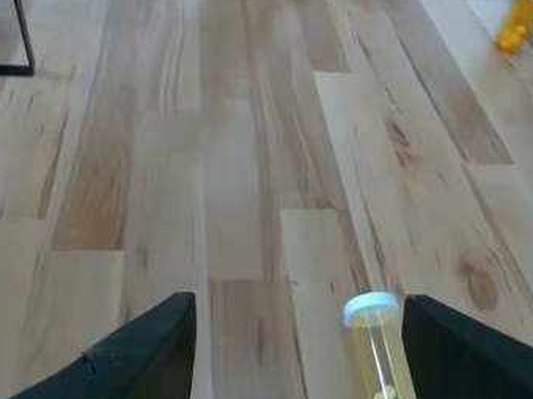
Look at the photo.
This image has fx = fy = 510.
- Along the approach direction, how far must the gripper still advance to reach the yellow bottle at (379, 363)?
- That'd be 11.5cm.
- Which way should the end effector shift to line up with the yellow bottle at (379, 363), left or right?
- Pretty sure it's right.
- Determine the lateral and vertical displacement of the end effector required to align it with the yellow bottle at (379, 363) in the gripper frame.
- Shift 4.6cm to the right and 9.0cm down.
